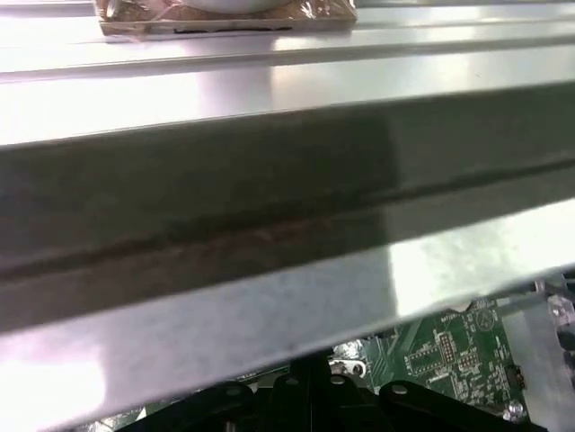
point [201, 70] z-depth (cm):
21
lens-to-point [545, 394] distance (cm):
22
point-to-point distance point [294, 413]–point [545, 394] (cm):
22
distance from camera to point [478, 325] (cm):
20
point [554, 400] / point [167, 36] distance (cm):
33
depth at point [167, 36] (cm):
21
estimated 3D distance, point [201, 70] to point [483, 316] (cm):
22
